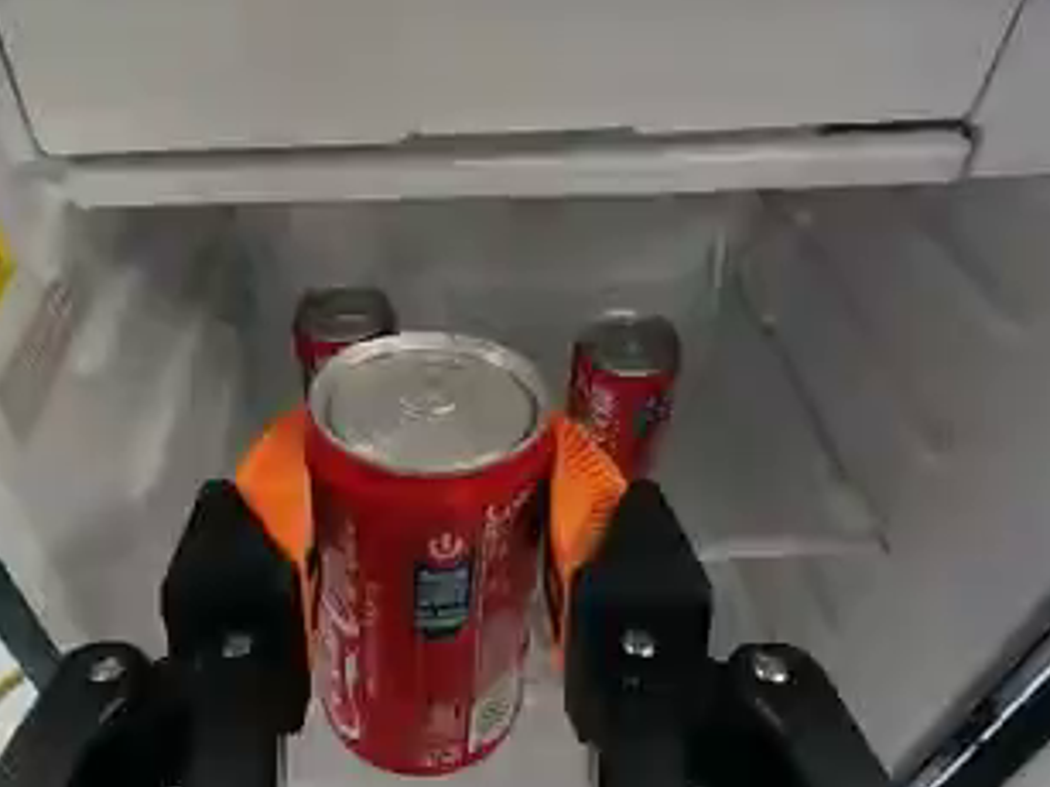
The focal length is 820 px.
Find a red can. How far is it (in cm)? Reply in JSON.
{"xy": [624, 371], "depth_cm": 42.5}
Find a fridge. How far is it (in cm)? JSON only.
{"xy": [959, 11], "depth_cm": 26.6}
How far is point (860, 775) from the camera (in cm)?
10.7
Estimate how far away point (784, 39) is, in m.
0.269
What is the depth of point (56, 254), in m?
0.314
